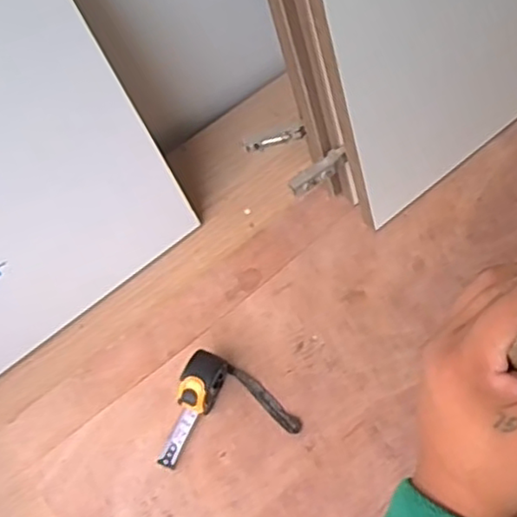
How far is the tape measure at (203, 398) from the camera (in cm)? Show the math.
Edge pixels: (173, 427), (302, 427)
Real size ~ 13.5 cm
Apparent size = 302 - 173 = 129 px
Focal length ~ 660 px
Depth = focal length * real size / apparent size = 660 * 13.5 / 129 = 69.1 cm
